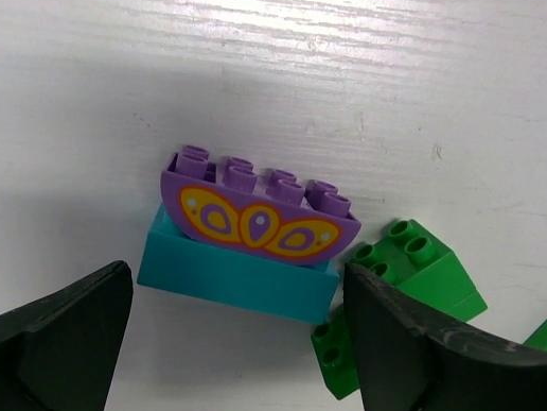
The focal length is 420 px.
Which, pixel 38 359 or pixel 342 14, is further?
pixel 342 14

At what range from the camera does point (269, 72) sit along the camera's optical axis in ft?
0.473

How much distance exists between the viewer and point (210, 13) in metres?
0.136

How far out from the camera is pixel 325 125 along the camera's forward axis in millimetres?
152

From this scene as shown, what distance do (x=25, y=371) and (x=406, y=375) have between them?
0.251 feet

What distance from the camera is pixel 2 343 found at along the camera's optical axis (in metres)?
0.072

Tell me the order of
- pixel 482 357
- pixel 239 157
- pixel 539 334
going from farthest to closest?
pixel 539 334
pixel 239 157
pixel 482 357

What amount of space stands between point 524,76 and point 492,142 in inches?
0.97

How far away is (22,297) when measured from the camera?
159mm

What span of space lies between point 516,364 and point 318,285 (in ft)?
0.264

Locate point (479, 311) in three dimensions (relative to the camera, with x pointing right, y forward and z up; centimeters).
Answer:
(7.2, 14.7, -3.7)

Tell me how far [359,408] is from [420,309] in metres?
0.121

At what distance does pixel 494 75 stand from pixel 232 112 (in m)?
0.094

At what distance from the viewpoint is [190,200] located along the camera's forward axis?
0.123m

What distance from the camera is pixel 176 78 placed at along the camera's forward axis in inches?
5.55

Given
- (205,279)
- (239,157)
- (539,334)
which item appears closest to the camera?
(205,279)

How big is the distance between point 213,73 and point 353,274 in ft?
0.266

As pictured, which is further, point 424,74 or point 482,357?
point 424,74

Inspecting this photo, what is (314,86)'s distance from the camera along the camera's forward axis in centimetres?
14.7

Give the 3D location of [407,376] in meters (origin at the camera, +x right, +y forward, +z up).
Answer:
(0.028, 0.085, -0.035)

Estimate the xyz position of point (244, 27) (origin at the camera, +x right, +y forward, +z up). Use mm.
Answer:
(-10, 139, 58)

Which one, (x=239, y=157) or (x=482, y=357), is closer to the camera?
(x=482, y=357)

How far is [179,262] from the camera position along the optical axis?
0.422 feet
